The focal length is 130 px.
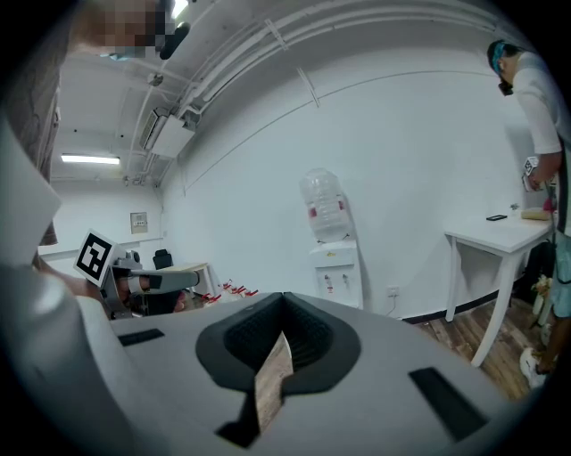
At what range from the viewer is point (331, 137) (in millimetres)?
1023

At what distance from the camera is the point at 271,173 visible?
4.382ft

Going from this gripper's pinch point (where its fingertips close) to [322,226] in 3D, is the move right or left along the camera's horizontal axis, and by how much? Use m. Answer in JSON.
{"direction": "right", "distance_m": 0.268}

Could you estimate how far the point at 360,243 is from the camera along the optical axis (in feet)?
3.18

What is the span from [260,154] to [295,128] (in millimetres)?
466

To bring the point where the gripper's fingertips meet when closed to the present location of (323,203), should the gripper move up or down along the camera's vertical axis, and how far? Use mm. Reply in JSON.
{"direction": "up", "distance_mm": 194}

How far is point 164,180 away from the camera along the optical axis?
3.06 metres

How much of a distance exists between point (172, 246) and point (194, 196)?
185.4 cm

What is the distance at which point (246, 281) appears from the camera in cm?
160.7

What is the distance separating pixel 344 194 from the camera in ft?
3.33

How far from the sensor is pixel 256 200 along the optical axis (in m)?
1.45

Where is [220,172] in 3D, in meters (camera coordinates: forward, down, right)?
(1.748, -0.753, -0.886)

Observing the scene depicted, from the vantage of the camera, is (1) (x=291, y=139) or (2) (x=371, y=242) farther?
(1) (x=291, y=139)

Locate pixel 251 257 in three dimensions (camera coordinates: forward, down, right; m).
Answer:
(1.537, 0.386, -0.376)

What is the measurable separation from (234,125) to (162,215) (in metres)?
3.50

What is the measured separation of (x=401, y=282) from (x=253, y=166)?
180.3cm

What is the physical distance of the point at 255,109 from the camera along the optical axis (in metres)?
1.40

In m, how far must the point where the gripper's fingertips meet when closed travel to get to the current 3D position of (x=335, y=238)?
0.84

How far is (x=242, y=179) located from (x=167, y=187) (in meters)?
3.09

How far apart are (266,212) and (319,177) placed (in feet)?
2.34

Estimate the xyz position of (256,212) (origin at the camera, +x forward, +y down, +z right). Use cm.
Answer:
(145.7, -14.0, -29.2)

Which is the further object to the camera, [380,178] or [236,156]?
[236,156]

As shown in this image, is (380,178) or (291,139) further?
(291,139)

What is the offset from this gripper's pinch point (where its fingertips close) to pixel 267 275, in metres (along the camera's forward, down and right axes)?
(1.330, 0.510, -0.170)

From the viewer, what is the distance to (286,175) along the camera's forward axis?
49.44 inches

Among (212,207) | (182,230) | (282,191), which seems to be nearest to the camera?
(282,191)

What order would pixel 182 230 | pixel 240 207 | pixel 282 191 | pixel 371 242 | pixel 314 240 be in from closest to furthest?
pixel 371 242 < pixel 314 240 < pixel 282 191 < pixel 240 207 < pixel 182 230
